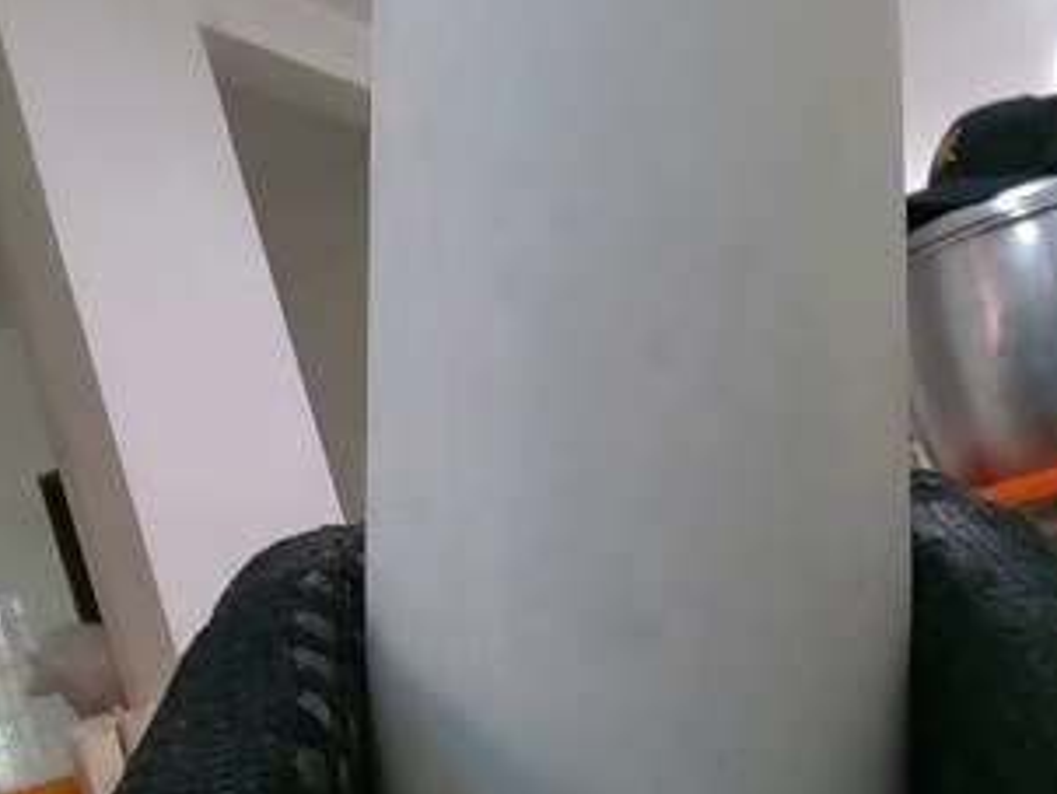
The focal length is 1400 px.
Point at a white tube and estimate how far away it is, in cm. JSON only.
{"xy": [638, 246], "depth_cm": 6.8}
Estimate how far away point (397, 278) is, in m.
0.08
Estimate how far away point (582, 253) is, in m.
0.07
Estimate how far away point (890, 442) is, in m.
0.07
